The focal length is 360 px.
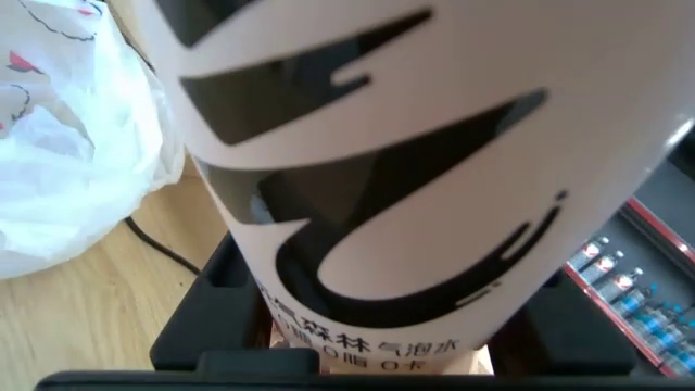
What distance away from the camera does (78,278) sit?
0.804 ft

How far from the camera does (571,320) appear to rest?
73mm

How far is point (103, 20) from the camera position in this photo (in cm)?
30.1

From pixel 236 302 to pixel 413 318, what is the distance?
3.8cm

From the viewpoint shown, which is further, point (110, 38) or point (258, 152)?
point (110, 38)

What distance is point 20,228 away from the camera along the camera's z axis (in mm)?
177

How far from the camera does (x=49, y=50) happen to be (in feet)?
0.987

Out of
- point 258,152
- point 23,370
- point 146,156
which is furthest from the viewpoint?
point 146,156

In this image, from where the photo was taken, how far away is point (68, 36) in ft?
0.987

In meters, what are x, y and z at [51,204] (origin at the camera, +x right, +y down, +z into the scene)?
(-0.153, 0.004, 0.185)

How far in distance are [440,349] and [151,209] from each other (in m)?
0.364

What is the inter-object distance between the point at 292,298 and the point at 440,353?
0.034 meters

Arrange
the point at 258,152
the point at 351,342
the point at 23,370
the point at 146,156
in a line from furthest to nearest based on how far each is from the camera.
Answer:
the point at 146,156 > the point at 23,370 > the point at 351,342 > the point at 258,152

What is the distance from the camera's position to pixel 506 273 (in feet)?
0.188

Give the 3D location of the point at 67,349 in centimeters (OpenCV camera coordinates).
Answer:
(-16.4, 9.0, 21.0)

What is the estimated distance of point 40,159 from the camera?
0.187 metres

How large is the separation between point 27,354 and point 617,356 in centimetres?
26.3

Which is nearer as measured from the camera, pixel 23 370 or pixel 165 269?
pixel 23 370

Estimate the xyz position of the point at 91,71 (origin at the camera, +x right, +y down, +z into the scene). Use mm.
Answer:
(-224, -111, 311)

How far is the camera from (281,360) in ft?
0.209

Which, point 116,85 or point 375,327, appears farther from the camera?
point 116,85

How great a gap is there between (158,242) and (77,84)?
15.6cm

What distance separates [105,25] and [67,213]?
20.0 centimetres
